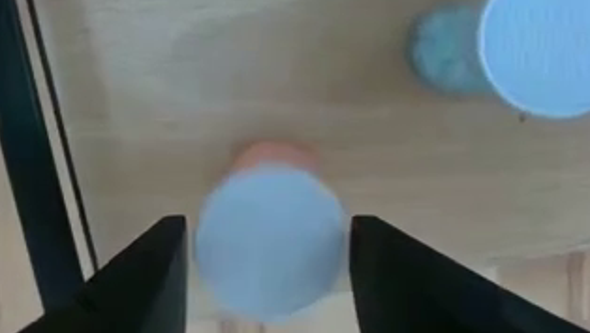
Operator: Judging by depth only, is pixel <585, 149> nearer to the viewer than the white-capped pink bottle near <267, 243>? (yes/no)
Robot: no
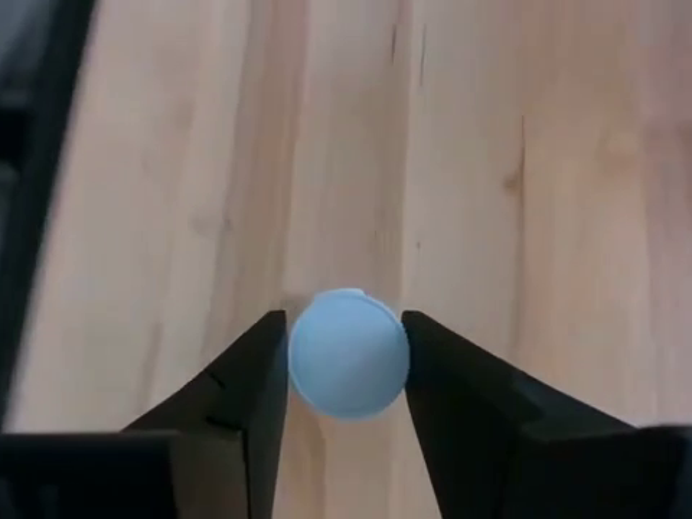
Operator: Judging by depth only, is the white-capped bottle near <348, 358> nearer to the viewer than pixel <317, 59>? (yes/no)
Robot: yes
